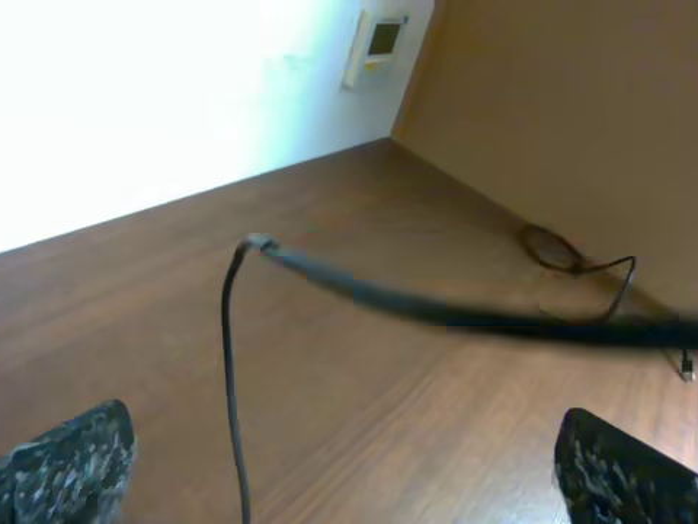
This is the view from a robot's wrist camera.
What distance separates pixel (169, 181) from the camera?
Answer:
Roughly 63.8 centimeters
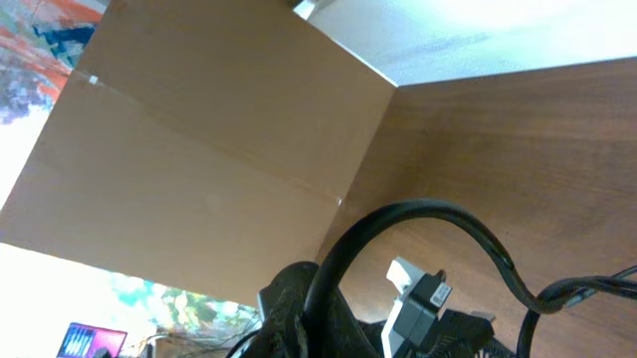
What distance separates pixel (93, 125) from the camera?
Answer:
Roughly 71.3 centimeters
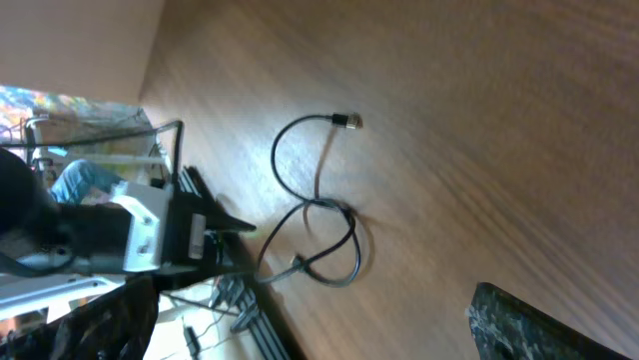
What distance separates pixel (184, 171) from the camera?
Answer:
Roughly 67.2 centimeters
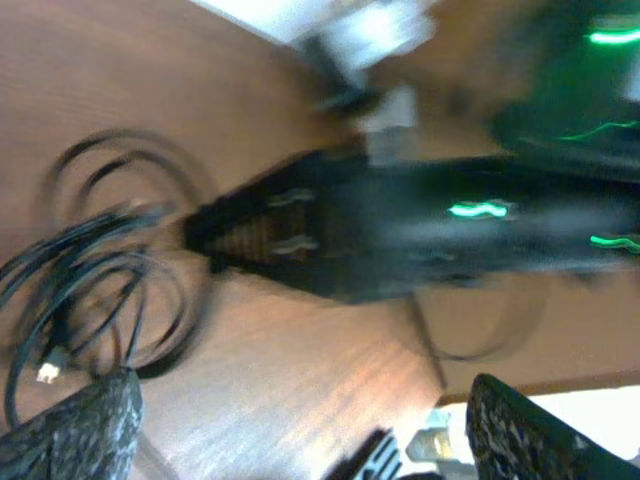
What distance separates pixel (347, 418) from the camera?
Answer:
Roughly 63.7 centimeters
